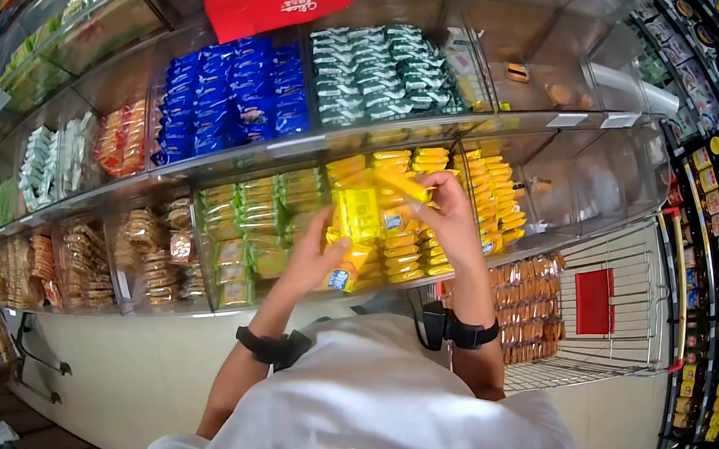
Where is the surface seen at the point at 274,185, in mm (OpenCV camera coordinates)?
(-180, -82, 615)

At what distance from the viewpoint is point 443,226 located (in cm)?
34.1

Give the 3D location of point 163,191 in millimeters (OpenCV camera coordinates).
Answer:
(-466, -70, 598)

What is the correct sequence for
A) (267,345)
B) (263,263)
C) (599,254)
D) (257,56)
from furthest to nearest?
1. (599,254)
2. (263,263)
3. (257,56)
4. (267,345)

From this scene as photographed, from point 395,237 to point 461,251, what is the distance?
276mm

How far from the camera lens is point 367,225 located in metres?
0.39

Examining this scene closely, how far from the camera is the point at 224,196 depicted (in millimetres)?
610

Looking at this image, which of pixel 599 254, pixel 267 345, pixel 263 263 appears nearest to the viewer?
pixel 267 345

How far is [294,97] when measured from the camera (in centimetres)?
51.6

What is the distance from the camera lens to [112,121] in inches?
20.67

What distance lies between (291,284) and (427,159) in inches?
15.43

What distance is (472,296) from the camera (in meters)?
0.34

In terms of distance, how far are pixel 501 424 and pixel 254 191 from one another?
23.26 inches

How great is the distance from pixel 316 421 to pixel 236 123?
457mm

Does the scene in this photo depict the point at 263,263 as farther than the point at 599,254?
No

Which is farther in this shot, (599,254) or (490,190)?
(599,254)

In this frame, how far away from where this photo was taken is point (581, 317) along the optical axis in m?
0.78

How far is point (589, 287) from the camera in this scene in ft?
2.53

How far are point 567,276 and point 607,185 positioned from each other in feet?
1.16

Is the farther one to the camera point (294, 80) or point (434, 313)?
point (294, 80)

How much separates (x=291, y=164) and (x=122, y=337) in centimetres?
136.7

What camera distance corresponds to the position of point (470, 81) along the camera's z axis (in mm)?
542

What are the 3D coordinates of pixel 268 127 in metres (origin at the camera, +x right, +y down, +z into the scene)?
(-0.164, -0.172, 0.499)
